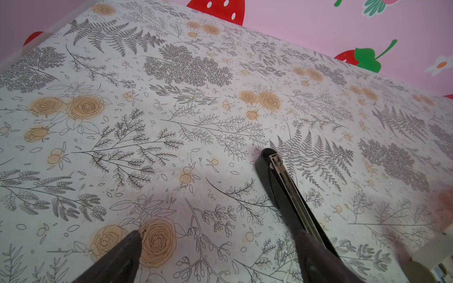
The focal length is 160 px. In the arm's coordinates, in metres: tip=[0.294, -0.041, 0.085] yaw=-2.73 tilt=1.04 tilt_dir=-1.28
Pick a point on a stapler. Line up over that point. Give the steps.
Stapler: pixel (284, 186)
Spot straight below the gripper: (202, 247)
Error right in the picture ≈ 0.088 m
Error up in the picture ≈ 0.053 m
Picture right, in the arm's axes = (cos(yaw), sin(yaw)) = (cos(-2.73), sin(-2.73)) = (-0.916, -0.400)
Picture up, in the arm's axes = (-sin(yaw), cos(yaw)) = (0.400, -0.916)
Move = error right × picture right + error up × picture up = 0.088 × (-0.916, -0.400) + 0.053 × (0.400, -0.916) = (-0.059, -0.084) m
Goal = tip + move = (0.294, -0.041) + (-0.059, -0.084) = (0.235, -0.125) m
Distance to move = √((-0.059)² + (-0.084)²) = 0.103 m
Lined up before the move (within 0.02 m)? 0.103 ≥ 0.02, so no
